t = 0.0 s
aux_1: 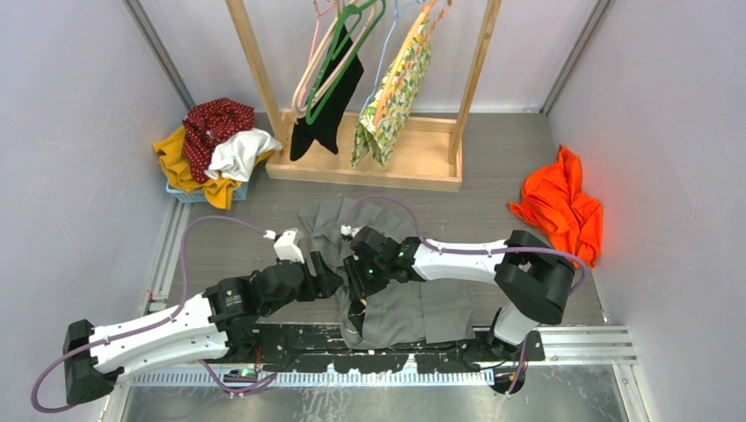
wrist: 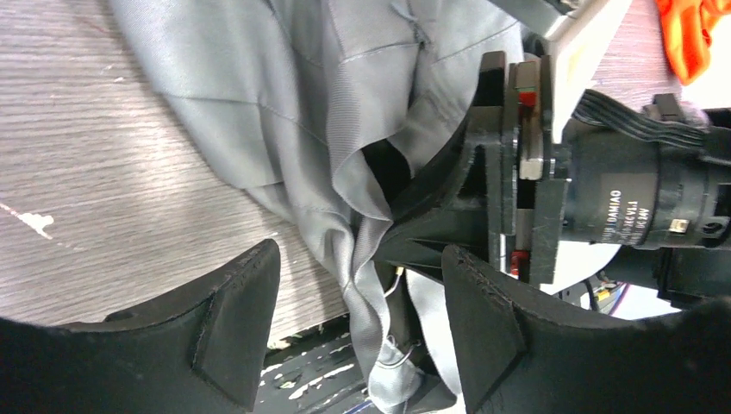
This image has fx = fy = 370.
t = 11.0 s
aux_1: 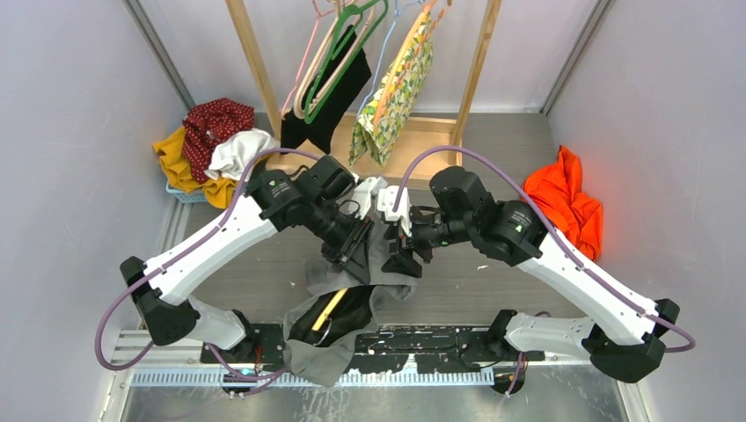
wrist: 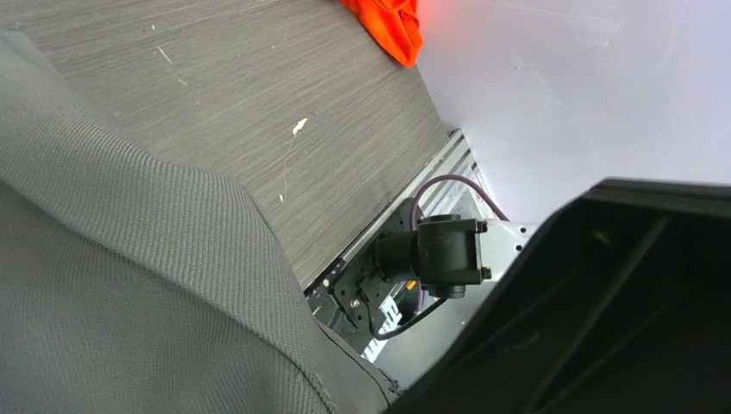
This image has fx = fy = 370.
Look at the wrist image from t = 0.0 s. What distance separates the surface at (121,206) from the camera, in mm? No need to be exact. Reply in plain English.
Somewhere near 185 mm.

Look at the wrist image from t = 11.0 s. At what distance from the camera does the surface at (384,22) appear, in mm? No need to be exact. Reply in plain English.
It's 437 mm away.

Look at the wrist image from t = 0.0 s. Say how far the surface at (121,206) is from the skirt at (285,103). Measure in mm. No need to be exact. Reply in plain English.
approx 99 mm

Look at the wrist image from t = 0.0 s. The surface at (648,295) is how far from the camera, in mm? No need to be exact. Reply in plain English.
Maybe 508 mm.

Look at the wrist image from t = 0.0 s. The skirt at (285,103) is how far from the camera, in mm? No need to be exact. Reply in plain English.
206 mm from the camera.

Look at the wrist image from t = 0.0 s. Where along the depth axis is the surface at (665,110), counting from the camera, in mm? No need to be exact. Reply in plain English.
About 140 mm.

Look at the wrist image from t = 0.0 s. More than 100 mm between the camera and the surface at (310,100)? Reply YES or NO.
YES.

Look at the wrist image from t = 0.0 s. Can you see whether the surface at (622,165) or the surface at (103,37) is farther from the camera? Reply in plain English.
The surface at (103,37) is farther.

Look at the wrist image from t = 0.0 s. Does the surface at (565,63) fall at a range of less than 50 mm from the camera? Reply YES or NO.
NO.

